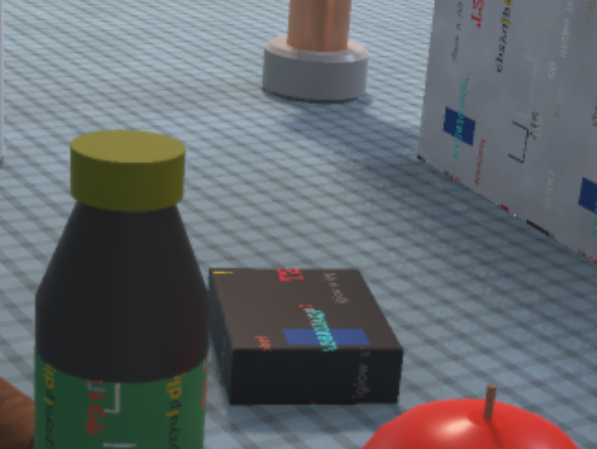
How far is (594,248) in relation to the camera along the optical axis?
2.357ft

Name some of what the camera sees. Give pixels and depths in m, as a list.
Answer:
- box (302, 337): 0.543 m
- bottle (121, 400): 0.360 m

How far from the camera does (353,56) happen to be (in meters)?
0.989

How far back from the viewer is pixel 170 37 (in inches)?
45.64

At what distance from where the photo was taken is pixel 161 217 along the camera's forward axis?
1.180 feet

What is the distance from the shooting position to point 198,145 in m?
0.870

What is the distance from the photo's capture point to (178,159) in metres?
0.357

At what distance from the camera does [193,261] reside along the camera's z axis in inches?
14.58

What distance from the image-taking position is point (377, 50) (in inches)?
46.21
